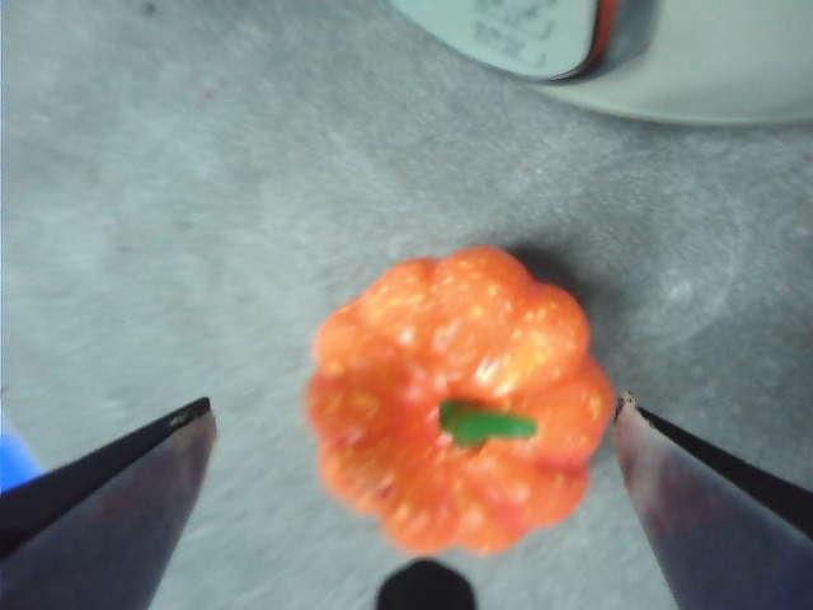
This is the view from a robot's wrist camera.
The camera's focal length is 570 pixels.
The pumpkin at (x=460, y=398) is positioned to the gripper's right.
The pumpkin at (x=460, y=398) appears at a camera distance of 0.141 m.
